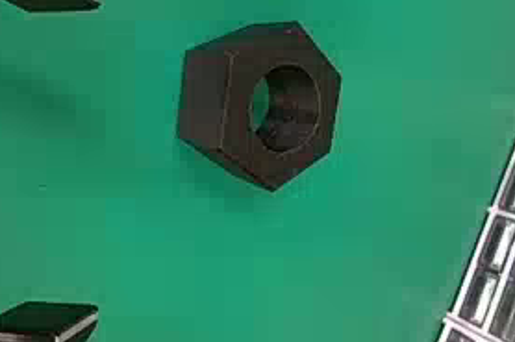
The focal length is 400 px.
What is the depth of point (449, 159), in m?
0.474
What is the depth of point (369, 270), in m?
0.415
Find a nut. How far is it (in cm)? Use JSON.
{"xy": [269, 52], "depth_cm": 21.5}
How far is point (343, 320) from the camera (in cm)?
40.2
